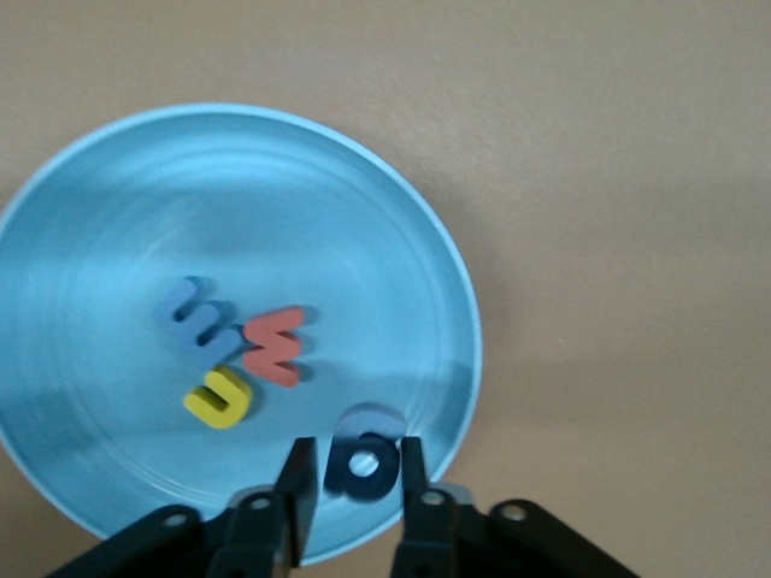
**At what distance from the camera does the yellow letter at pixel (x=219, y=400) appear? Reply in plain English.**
Somewhere near 20.7 cm.

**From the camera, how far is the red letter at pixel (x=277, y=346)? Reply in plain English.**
It's about 19.7 cm away.

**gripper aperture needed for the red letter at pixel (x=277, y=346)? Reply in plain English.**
2.1 cm or so.

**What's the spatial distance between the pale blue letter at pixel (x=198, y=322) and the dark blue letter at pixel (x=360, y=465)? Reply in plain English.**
It comes to 9.4 cm.

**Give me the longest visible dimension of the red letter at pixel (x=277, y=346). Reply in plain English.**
Best guess, 3.0 cm.

